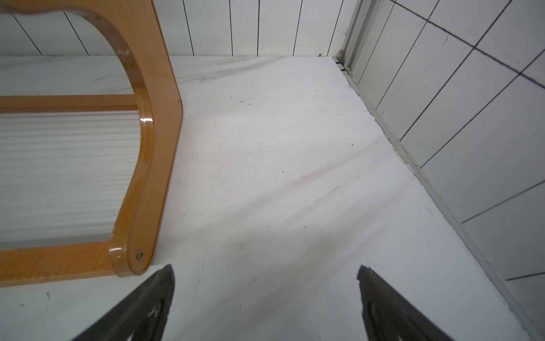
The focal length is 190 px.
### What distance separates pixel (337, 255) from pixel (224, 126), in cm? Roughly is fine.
18

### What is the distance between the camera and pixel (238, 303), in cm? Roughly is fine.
14

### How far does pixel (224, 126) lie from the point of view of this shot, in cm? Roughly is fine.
25

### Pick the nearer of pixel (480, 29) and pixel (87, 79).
pixel (480, 29)

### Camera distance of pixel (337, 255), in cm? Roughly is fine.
16

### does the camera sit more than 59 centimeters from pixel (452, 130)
No.

